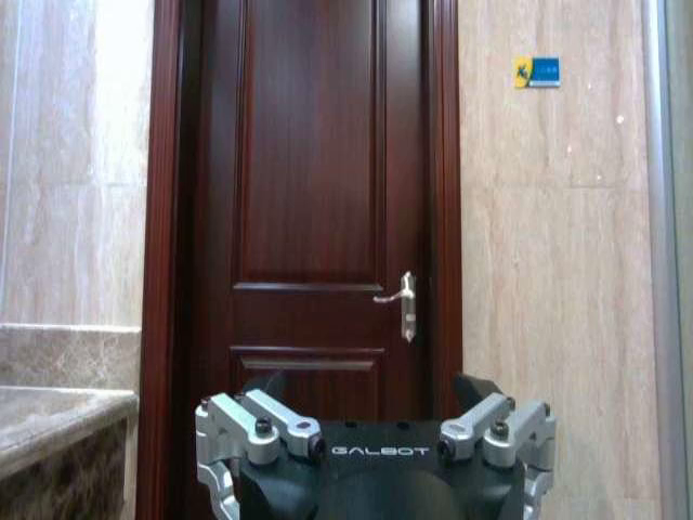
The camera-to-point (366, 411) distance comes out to 101.9 cm.
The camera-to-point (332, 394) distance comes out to 102.4 cm.
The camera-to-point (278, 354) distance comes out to 103.4 cm.
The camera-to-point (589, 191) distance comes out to 94.7 cm.
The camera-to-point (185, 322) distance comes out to 100.0 cm.
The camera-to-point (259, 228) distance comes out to 105.8 cm.
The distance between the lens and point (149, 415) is 90.7 cm.
